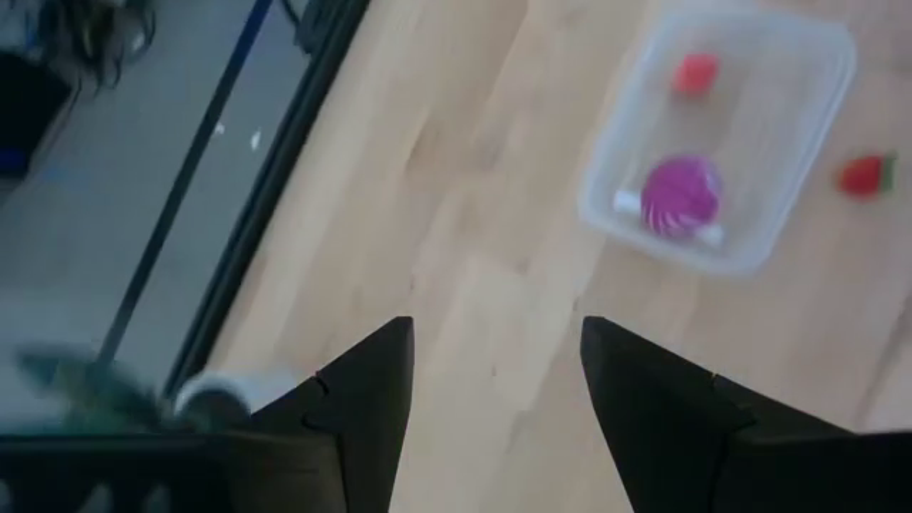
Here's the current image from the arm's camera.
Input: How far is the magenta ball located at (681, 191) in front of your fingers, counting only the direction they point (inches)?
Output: Close to 8.0 in.
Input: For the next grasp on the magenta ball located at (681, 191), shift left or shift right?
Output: Going by the photo, right.
